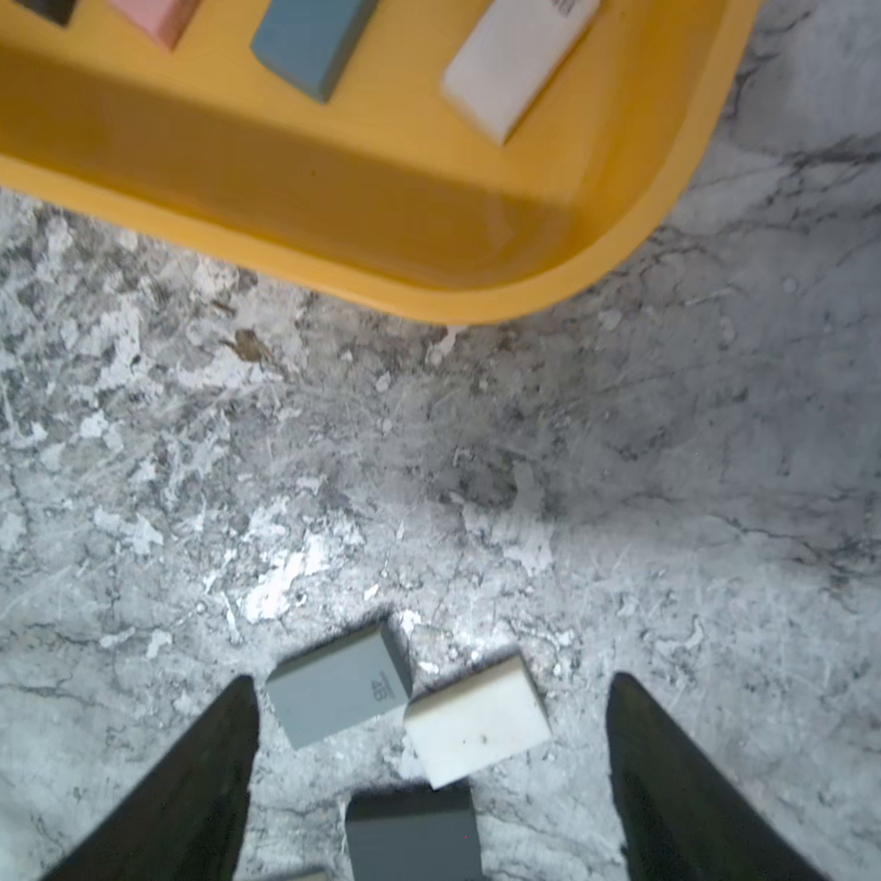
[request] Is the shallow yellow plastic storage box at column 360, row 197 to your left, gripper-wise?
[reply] Yes.
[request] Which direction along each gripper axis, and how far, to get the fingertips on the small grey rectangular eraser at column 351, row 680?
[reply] Left: 2.9 centimetres / down: 5.7 centimetres / forward: 5.0 centimetres.
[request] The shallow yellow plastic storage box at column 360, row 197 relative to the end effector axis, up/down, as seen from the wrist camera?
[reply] Up: 7.9 centimetres.
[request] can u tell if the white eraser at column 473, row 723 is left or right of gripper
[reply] Right.
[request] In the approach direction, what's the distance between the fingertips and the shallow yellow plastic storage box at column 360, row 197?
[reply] 11.2 centimetres.
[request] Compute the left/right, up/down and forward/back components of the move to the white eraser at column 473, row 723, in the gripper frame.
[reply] Right: 1.2 centimetres / down: 6.7 centimetres / forward: 4.3 centimetres.
